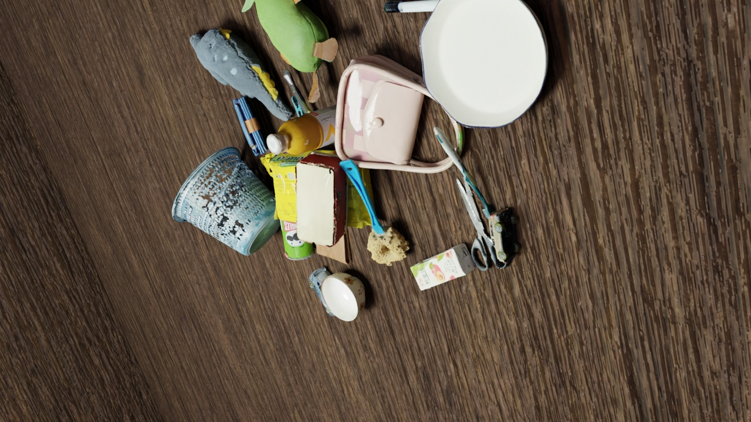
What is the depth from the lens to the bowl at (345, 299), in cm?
122.7
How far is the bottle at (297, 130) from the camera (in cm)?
99.4
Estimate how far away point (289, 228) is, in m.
1.199
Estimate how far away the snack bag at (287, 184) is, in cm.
110.1
